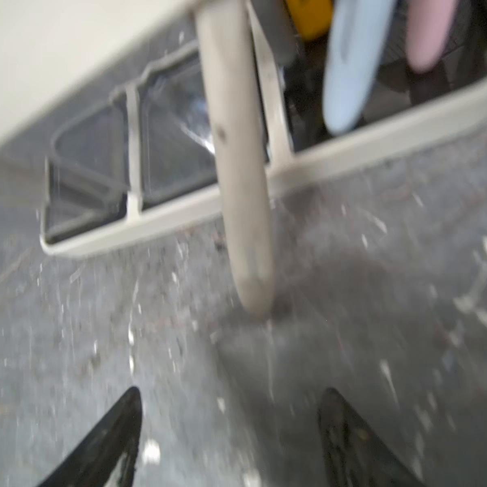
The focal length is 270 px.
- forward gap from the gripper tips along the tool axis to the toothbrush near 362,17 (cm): 3
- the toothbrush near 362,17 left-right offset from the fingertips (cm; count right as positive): +3
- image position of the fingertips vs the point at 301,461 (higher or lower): higher
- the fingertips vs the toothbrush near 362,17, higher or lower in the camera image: lower
